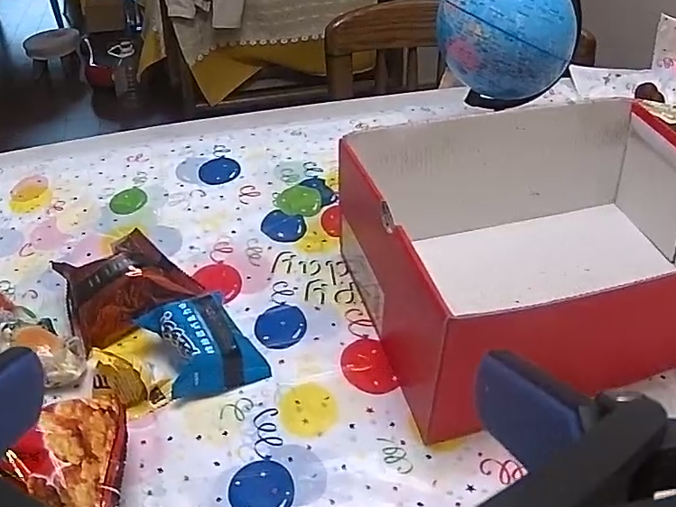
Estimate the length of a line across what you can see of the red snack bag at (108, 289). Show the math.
Physical size ≈ 8.5 cm
Endpoints: (67, 312), (166, 257)
Size in pixels = sqrt((166 - 67)^2 + (312 - 257)^2) = 113 px
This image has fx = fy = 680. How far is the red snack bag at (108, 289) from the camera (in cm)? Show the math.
Distance from the camera = focal length * physical size / size in pixels = 680 * 8.5 / 113 = 51.2 cm
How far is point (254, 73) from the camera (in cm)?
232.1
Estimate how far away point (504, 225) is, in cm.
57.1
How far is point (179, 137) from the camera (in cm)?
75.4
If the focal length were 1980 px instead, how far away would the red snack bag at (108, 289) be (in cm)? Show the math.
Distance from the camera = focal length * physical size / size in pixels = 1980 * 8.5 / 113 = 148.9 cm
